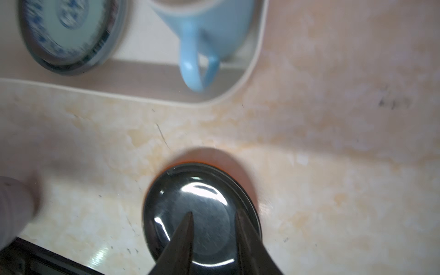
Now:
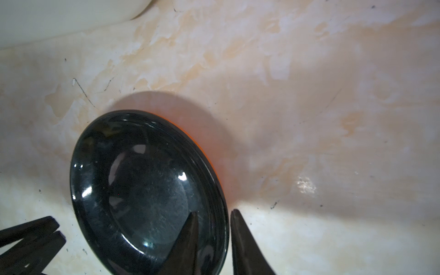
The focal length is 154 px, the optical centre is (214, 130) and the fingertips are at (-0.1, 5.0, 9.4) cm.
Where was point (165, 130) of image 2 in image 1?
[223, 179]
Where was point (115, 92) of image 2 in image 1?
[187, 142]
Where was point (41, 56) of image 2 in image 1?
[132, 103]
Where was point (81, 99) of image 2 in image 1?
[158, 139]
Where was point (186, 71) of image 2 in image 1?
[242, 143]
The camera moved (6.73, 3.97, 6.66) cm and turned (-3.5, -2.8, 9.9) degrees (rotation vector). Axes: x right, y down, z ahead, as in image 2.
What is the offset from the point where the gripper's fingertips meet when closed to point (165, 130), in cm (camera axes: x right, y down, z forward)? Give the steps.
In image 1: (223, 179)
Lens distortion: small
Without the rotation = (223, 179) rotated by (3.5, 2.8, -9.9) degrees = (238, 166)
Parallax in x = 238 − 165 = 73 px
Pixels from centre = 238 − 214 = 24 px
Depth = (focal length × move right − pixels from centre × move ahead) / parallax = (154 × 6.73 − 24 × 6.66) / 73 = (1036.42 − 159.84) / 73 = 876.58 / 73 = 12.0 cm
Right of the camera = (x − centre x) × depth / focal length = (165 − 214) × 12.0 / 154 = -3.8 cm
Down from the camera = (y − centre y) × depth / focal length = (130 − 130) × 12.0 / 154 = 0.0 cm
Offset = (right, down, depth) − fingertips = (-3.8, 0.0, 12.0) − (-0.1, 5.0, 9.4) = (-3.7, -5.0, 2.6) cm
Between the fingers? no
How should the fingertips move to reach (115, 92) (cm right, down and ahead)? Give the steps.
In image 1: (187, 142)
Lens distortion: small
Without the rotation = (187, 142) rotated by (3.5, 2.8, -9.9) degrees = (196, 136)
Parallax in x = 196 − 115 = 81 px
Pixels from centre = 196 − 214 = -18 px
Depth = (focal length × move right − pixels from centre × move ahead) / parallax = (154 × 6.73 − (-18) × 6.66) / 81 = (1036.42 − (-119.88)) / 81 = 1156.3 / 81 = 14.3 cm
Right of the camera ≈ -9.1 cm
Down from the camera ≈ -3.3 cm
Offset = (right, down, depth) − fingertips = (-9.1, -3.3, 14.3) − (-0.1, 5.0, 9.4) = (-9.0, -8.3, 4.9) cm
Between the fingers? no
